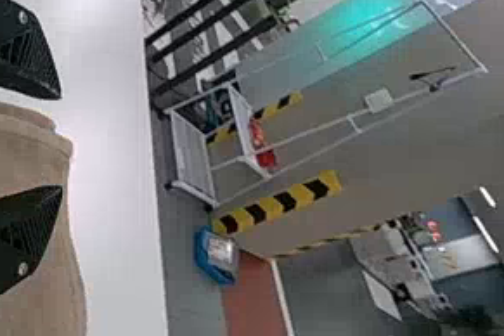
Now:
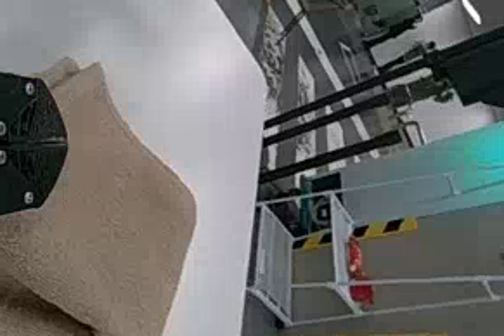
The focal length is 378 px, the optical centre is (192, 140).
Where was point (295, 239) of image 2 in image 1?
[206, 136]
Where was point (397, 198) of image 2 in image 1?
[283, 77]
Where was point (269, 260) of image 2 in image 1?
[187, 156]
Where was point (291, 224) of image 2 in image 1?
[201, 123]
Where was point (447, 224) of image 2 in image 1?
[323, 87]
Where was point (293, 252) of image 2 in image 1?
[207, 146]
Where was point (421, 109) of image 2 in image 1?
[298, 7]
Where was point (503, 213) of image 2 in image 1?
[360, 67]
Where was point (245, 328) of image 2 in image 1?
[179, 216]
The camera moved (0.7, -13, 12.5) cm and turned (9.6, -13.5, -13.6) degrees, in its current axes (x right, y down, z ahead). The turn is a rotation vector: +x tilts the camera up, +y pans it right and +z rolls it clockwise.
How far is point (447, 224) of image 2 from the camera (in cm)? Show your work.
In image 1: (323, 87)
Lens distortion: small
Without the rotation = (323, 87) rotated by (-9.6, 13.5, 13.6) degrees = (435, 195)
Shift in y = 195 - 224 = -29 px
Pixels from centre = 195 - 140 = 55 px
Depth = (focal length · move down - pixels from centre · move ahead) / shift = (378 · (-13) - 55 · 12.5) / (-29) = (-4914 - 687.5) / (-29) = -5601.5 / (-29) = 193.2 cm
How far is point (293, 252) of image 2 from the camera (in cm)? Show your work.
In image 1: (207, 146)
Lens distortion: small
Without the rotation = (207, 146) rotated by (-9.6, 13.5, 13.6) degrees = (289, 226)
Shift in y = 226 - 252 = -26 px
Pixels from centre = 226 - 140 = 86 px
Depth = (focal length · move down - pixels from centre · move ahead) / shift = (378 · (-13) - 86 · 12.5) / (-26) = (-4914 - 1075) / (-26) = -5989 / (-26) = 230.3 cm
